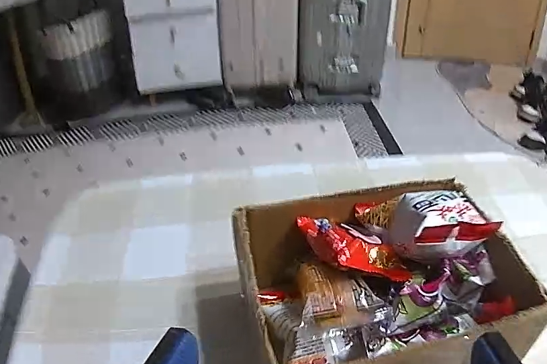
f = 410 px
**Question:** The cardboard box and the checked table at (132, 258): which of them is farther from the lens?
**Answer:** Depth comparison of the cardboard box and the checked table: the farther is the checked table.

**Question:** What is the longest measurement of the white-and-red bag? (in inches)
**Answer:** Taking its longest dimension, the white-and-red bag measures about 3.7 inches.

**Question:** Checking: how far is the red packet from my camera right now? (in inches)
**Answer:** Relative to the camera, the red packet sits at a depth of 12.3 inches.

